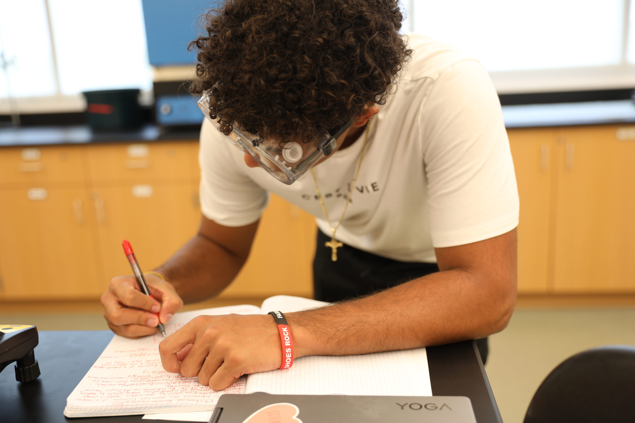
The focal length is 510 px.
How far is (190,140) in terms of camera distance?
2.55m

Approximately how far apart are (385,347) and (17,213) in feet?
8.66

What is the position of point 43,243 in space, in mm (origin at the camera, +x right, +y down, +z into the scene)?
(-1504, 174, 2787)

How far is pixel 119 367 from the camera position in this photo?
2.50ft

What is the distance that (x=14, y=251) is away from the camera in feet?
9.20

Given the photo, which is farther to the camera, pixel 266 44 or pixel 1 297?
pixel 1 297

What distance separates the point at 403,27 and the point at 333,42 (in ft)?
0.78

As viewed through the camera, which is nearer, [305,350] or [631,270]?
[305,350]

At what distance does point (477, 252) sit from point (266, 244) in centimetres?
192

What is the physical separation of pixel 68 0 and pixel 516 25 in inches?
109

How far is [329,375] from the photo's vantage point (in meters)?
0.71

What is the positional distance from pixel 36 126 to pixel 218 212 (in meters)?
2.65

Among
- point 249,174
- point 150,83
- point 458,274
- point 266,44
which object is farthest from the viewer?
point 150,83

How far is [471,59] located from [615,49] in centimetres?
260

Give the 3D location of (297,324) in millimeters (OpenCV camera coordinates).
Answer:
(-30, 172, 769)

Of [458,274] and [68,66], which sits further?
[68,66]

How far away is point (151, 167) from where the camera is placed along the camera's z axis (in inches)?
104

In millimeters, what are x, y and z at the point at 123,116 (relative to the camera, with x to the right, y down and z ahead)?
(-1088, -533, 2852)

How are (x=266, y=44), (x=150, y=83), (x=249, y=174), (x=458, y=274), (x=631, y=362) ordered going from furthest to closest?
1. (x=150, y=83)
2. (x=249, y=174)
3. (x=458, y=274)
4. (x=266, y=44)
5. (x=631, y=362)

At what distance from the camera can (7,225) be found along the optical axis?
9.10 ft

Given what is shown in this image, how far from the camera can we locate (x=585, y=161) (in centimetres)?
245

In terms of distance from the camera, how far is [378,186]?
42.5 inches

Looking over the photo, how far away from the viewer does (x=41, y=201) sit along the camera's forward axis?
2.73m
